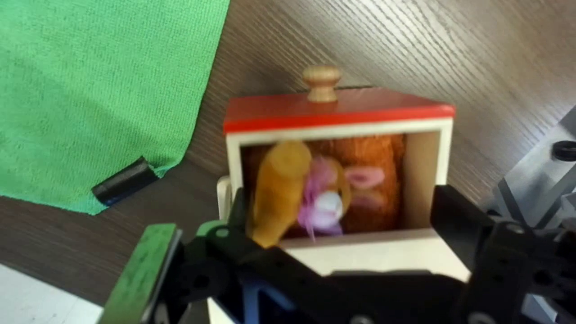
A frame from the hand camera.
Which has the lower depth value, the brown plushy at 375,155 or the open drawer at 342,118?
the open drawer
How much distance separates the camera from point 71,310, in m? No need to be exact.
1.17 metres
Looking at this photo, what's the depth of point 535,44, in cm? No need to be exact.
25 centimetres
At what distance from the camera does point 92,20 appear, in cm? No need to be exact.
22 centimetres
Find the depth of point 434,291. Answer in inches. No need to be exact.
3 inches
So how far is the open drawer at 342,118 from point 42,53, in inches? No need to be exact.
8 inches
